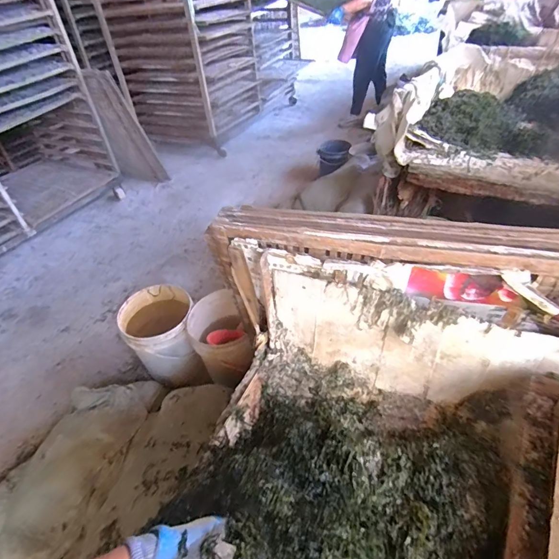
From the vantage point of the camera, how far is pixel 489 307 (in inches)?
27.43

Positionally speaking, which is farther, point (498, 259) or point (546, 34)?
point (546, 34)

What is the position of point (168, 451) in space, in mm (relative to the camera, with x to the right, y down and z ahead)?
(-312, 483, 1038)

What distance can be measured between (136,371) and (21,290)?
107.9 centimetres

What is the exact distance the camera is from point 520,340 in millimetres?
615

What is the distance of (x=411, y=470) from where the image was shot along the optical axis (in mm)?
615

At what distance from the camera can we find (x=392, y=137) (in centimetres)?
150.4

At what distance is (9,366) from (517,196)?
2.327m

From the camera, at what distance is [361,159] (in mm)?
2369

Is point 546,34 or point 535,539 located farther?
point 546,34

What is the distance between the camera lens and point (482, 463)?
0.603 m

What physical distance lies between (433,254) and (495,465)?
0.354 meters

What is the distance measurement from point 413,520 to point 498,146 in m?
1.529

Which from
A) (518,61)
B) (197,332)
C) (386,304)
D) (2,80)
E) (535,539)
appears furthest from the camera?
(2,80)

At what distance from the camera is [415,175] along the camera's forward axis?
151.1 centimetres

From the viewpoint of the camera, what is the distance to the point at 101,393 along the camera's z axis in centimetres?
136.6

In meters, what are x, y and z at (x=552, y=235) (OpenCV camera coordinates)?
(0.517, -0.082, 0.714)

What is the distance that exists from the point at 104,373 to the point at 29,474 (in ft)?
2.025

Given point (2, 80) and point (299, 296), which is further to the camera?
point (2, 80)

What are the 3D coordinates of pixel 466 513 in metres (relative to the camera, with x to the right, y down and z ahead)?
(0.273, 0.341, 0.545)

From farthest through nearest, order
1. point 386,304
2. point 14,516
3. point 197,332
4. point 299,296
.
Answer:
point 197,332 → point 14,516 → point 299,296 → point 386,304

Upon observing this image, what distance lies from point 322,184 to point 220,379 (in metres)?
1.427

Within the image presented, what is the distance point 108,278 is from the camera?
232.2 cm
